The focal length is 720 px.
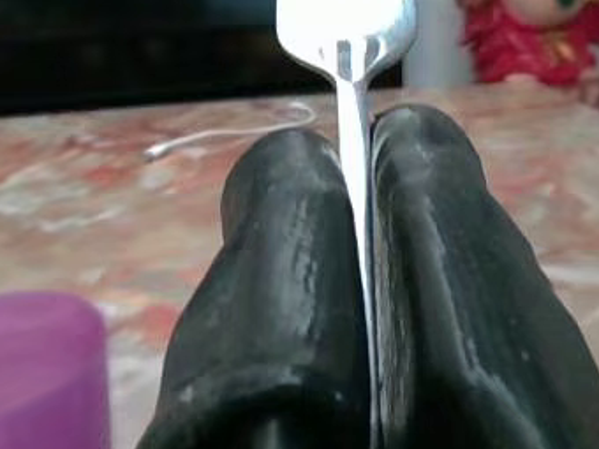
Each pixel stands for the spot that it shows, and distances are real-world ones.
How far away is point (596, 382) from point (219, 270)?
4.2cm

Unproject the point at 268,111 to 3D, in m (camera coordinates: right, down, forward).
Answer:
(-0.038, -0.134, 0.847)

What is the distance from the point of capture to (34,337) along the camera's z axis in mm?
253

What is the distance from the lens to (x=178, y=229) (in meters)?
0.54

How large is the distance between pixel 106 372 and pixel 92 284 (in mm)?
223

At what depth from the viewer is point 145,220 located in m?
0.55

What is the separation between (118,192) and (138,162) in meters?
0.08

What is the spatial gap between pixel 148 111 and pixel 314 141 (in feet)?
2.68

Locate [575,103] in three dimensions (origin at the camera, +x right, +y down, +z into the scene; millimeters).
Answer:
(335, -148, 848)

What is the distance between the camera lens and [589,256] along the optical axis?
463 millimetres

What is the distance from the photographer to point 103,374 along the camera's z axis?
0.24m

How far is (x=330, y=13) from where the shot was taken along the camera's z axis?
0.12 m

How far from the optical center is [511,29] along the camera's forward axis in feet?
4.29

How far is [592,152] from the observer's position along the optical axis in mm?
669

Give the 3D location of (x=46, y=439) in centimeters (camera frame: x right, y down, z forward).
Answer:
(-7.8, 6.7, 22.1)

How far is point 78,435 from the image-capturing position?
0.23 metres

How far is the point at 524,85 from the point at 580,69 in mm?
475
